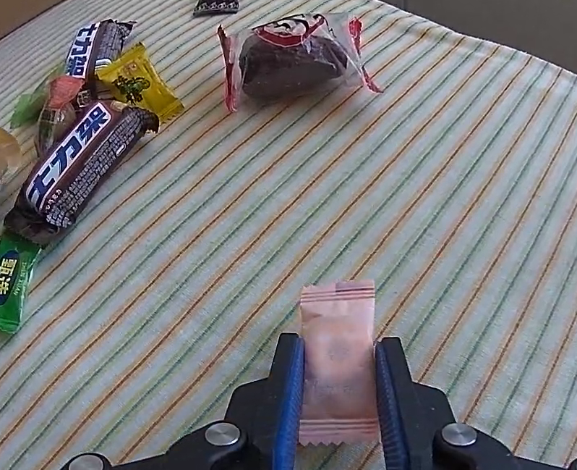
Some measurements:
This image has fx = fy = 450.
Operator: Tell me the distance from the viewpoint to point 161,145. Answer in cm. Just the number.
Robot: 19.4
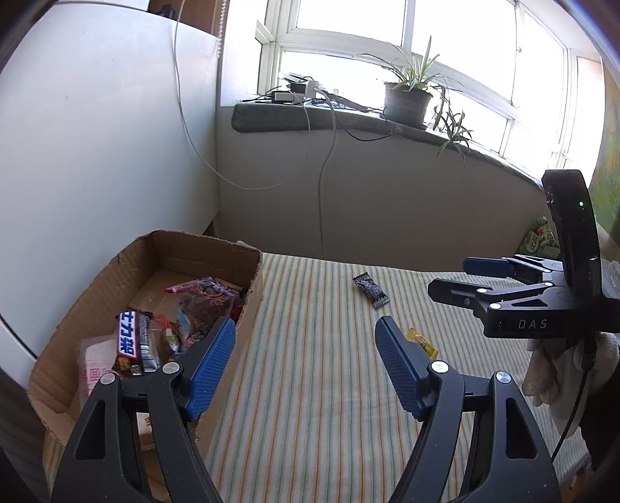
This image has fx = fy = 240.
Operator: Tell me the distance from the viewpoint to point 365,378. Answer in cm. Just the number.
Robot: 21.0
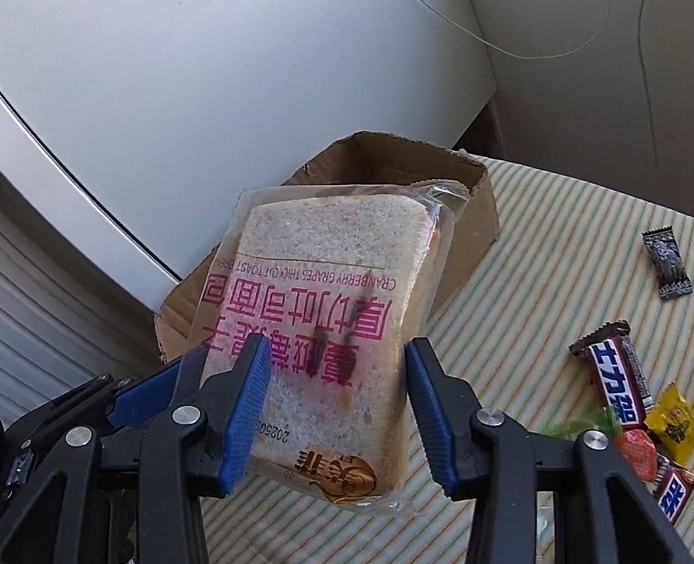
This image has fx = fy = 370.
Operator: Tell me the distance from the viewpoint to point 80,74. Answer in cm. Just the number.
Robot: 20.6
